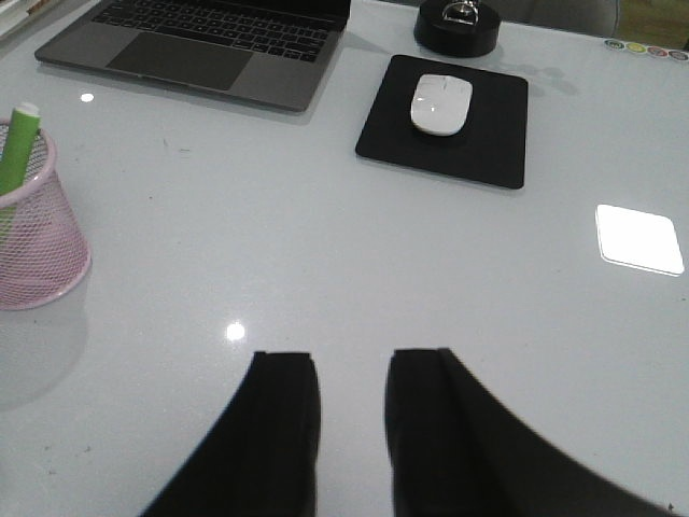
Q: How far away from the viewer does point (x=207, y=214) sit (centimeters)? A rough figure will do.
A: Roughly 45 cm.
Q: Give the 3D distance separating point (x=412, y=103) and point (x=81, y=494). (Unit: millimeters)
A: Roughly 434 mm.
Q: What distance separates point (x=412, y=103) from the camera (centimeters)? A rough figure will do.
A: Roughly 54 cm.
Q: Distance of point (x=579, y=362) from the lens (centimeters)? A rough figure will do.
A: Roughly 38 cm.
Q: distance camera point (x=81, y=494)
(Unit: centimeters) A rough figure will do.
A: Roughly 30 cm.
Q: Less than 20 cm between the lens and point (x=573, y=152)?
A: No.
